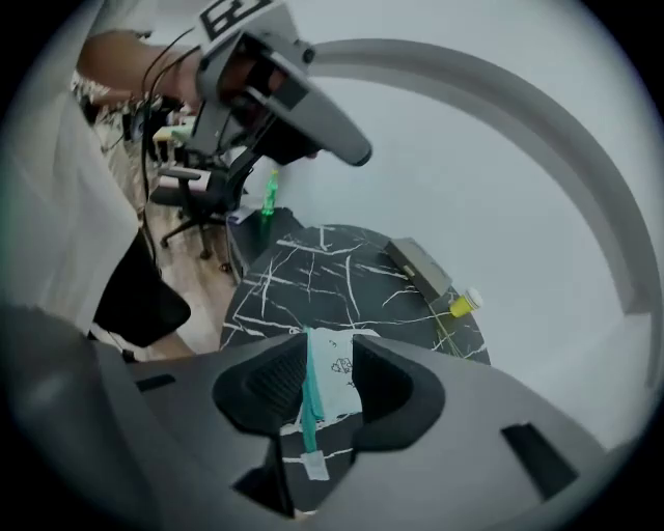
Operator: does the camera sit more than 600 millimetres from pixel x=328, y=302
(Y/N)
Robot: N.
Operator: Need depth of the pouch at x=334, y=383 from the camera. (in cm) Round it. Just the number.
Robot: 16
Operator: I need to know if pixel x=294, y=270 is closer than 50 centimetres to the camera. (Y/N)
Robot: Y.
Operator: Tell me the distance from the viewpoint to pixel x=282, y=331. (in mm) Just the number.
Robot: 230
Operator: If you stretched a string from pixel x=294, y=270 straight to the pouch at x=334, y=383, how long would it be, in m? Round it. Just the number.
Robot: 0.22
